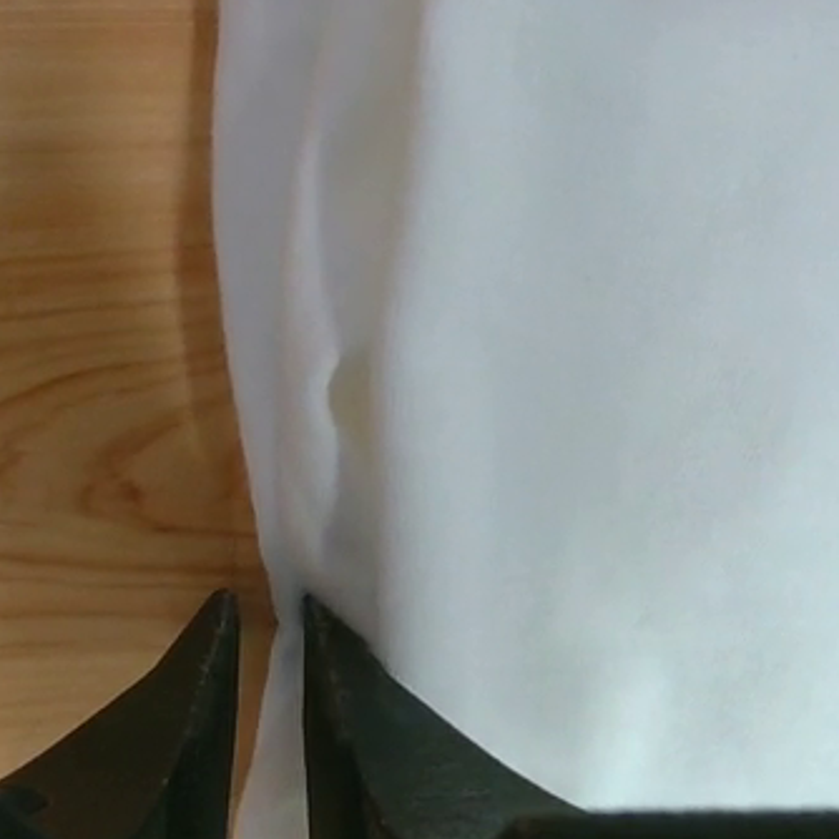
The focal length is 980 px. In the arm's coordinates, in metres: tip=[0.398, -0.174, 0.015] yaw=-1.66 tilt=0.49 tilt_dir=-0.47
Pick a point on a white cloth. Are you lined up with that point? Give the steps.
White cloth: pixel (641, 204)
Spot straight below the gripper: (262, 611)
Offset right in the image ≈ 0.052 m
Offset up in the image ≈ 0.061 m
Image right, in the arm's axes = (cos(yaw), sin(yaw)) = (cos(-1.66), sin(-1.66)) = (-0.089, -0.996)
Image up, in the arm's axes = (-sin(yaw), cos(yaw)) = (0.996, -0.089)
Move = offset right × image right + offset up × image up = 0.052 × (-0.089, -0.996) + 0.061 × (0.996, -0.089) = (0.056, -0.057) m
Target = tip + move = (0.398, -0.174) + (0.056, -0.057) = (0.454, -0.231) m
Length of the move = √(0.056² + (-0.057)²) = 0.080 m
Lined up (within 0.02 m)? 0.080 ≥ 0.02, so no
